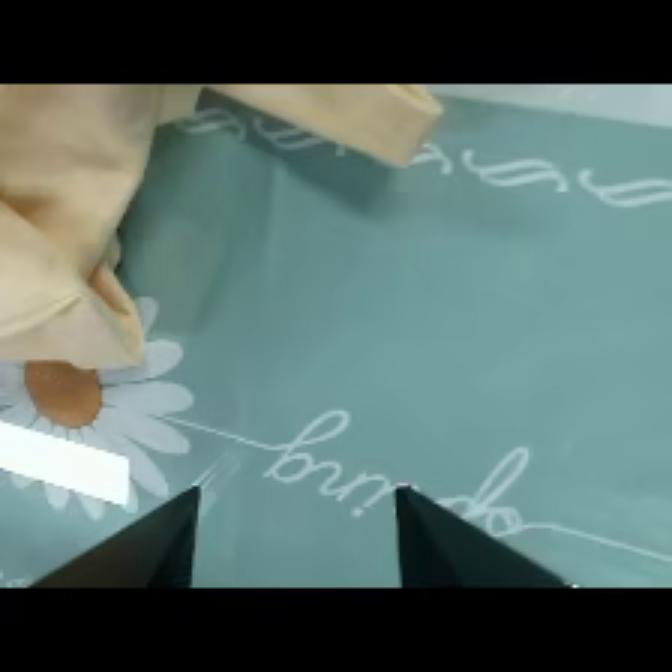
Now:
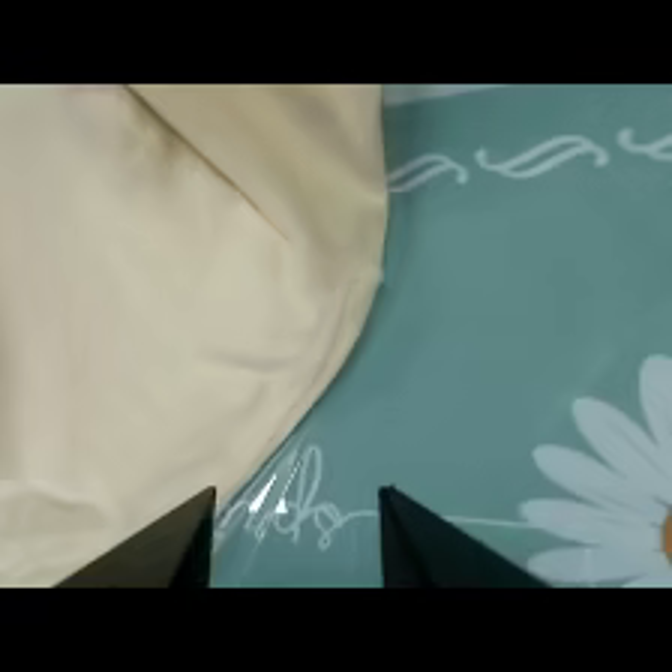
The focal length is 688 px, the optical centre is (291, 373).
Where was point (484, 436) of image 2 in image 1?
out of view
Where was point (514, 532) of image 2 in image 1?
out of view
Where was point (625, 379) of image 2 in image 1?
out of view
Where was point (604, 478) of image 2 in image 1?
out of view
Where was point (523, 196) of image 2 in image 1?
out of view
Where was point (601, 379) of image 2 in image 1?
out of view
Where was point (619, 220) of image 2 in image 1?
out of view
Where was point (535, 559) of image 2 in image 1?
out of view
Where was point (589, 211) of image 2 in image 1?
out of view
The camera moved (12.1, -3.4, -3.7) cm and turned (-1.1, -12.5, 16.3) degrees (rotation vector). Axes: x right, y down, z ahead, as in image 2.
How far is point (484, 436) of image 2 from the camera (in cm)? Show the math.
Match in image 1: out of view, so can't triangulate
Estimated depth ≈ 22.5 cm
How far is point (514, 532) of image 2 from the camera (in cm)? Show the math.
Match in image 1: out of view, so can't triangulate
Estimated depth ≈ 23.5 cm
